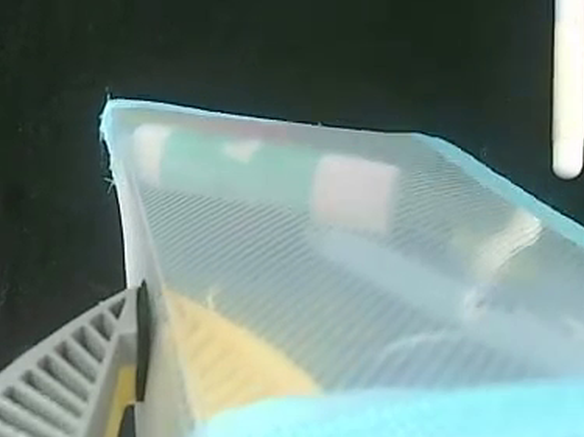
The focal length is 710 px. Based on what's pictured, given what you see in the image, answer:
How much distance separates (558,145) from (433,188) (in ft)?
0.257

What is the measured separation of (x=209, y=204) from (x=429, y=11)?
123 millimetres

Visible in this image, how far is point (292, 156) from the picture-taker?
227 mm

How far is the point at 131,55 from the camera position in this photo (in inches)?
10.13

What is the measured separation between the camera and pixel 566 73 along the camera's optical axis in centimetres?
28.0

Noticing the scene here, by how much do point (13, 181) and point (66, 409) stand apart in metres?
0.177

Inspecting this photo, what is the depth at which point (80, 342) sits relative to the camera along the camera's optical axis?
0.383 feet

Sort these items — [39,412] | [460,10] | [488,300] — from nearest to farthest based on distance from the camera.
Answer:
[39,412] < [488,300] < [460,10]

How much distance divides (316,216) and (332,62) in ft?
0.264

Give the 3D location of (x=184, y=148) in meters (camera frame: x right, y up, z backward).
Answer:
(-0.034, 0.022, -0.221)

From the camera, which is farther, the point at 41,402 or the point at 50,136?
the point at 50,136

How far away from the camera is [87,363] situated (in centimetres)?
10.8

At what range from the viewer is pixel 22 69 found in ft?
0.826

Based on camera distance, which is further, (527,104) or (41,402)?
(527,104)

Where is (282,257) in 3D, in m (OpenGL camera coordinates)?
(-0.003, -0.011, -0.192)

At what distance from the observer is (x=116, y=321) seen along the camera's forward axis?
0.408ft

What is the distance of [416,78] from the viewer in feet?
0.894
